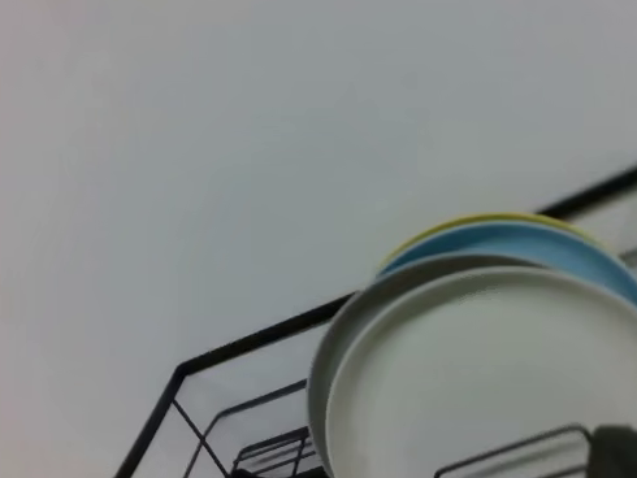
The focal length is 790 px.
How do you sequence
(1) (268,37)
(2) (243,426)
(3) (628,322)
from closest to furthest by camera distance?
(3) (628,322) < (1) (268,37) < (2) (243,426)

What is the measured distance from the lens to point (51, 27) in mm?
517

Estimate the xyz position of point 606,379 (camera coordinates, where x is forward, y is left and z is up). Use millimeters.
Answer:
(388, -141, -69)

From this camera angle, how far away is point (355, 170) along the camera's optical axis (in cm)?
53.3

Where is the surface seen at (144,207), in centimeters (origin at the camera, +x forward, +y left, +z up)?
(55.6, 12.1, 2.2)

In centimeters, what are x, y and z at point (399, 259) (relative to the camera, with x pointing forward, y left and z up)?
(41.0, -4.2, -1.0)

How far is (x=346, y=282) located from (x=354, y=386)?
0.166m

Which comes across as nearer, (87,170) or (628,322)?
(628,322)

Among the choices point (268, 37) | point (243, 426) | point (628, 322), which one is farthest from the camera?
point (243, 426)

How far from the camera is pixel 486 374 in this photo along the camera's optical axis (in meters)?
0.398

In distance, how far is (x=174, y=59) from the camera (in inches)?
20.29

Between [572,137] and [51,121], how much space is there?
0.344 m

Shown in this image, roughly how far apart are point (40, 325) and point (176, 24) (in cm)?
25.2

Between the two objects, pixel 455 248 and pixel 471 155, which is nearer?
pixel 455 248

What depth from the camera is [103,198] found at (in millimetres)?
556

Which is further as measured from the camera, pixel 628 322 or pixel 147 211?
pixel 147 211

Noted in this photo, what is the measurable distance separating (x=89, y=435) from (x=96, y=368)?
66 millimetres

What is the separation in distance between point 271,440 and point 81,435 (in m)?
0.154

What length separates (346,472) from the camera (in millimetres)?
411

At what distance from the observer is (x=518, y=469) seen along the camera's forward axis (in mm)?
413

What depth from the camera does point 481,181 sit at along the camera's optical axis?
52.8 centimetres

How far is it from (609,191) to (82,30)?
353 mm

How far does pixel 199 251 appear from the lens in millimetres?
566
